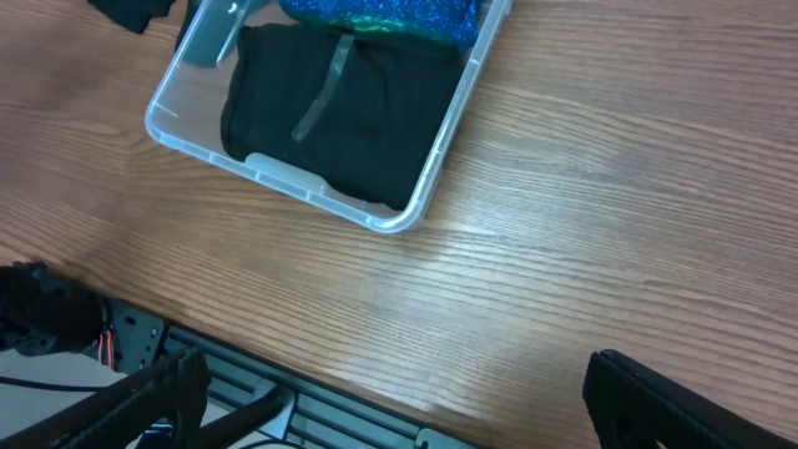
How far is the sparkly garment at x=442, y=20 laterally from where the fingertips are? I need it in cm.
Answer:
4.2 cm to the right.
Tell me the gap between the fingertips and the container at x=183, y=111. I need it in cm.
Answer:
39.7 cm.
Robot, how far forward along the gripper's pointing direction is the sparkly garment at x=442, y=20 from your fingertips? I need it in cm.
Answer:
36.1 cm.
